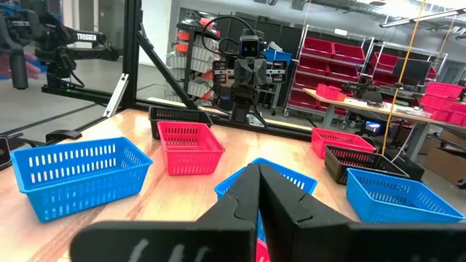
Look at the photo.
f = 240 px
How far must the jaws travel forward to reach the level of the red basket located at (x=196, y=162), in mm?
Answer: 287 mm
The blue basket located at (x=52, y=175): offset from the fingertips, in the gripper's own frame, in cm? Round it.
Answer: left by 28 cm, down by 13 cm and forward by 21 cm
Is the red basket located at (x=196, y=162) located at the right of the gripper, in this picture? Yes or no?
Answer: no
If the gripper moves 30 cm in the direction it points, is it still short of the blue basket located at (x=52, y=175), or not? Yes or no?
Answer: no
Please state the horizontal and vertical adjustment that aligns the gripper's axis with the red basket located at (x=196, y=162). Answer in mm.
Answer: left by 81 mm and down by 148 mm
